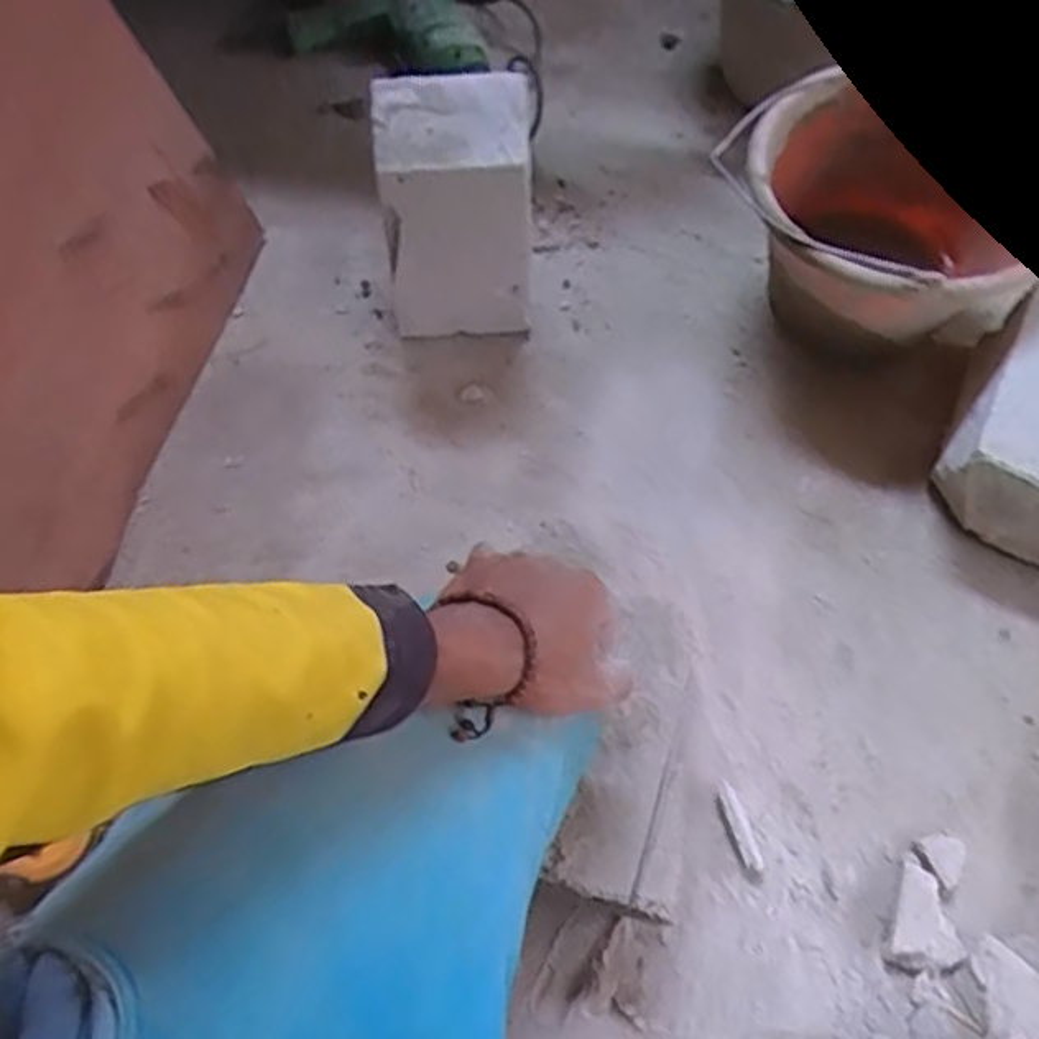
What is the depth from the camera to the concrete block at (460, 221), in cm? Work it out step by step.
Edge pixels: (448, 75), (460, 335)
True size parallel to the image plane ≈ 22.7 cm
Size in the image = √((460 − 448)² + (335 − 75)²) = 260 px
Focal length ≈ 950 px
Distance = focal length × true size / size in the image = 950 × 22.7 / 260 = 82.9 cm
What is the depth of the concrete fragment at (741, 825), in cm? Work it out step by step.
Edge pixels: (721, 783), (758, 880)
True size parallel to the image plane ≈ 7.4 cm
Size in the image = √((758 − 721)² + (880 − 783)²) = 104 px
Distance = focal length × true size / size in the image = 950 × 7.4 / 104 = 67.6 cm
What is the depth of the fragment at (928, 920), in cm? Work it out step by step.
Edge pixels: (912, 855), (912, 972)
True size parallel to the image plane ≈ 8.0 cm
Size in the image = 972 − 855 = 117 px
Distance = focal length × true size / size in the image = 950 × 8.0 / 117 = 65.0 cm
